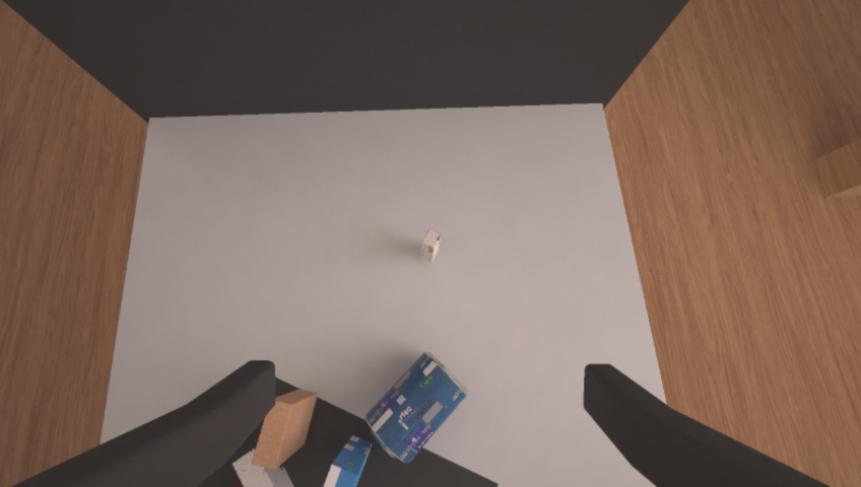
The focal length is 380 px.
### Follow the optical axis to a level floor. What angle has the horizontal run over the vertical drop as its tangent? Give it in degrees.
Approximately 16 degrees

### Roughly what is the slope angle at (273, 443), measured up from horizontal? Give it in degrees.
Approximately 0 degrees

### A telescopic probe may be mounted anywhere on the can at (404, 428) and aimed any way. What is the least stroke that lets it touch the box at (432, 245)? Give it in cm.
Approximately 12.3 centimetres

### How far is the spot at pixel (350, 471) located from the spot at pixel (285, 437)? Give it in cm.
Approximately 8.2 centimetres

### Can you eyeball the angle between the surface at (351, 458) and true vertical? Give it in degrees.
Approximately 0 degrees

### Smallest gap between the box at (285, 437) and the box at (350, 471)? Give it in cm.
Approximately 5.3 centimetres

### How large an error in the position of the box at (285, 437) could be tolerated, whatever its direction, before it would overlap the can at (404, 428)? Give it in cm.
Approximately 7.0 centimetres

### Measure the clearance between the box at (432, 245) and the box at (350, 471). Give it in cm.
Approximately 24.6 centimetres

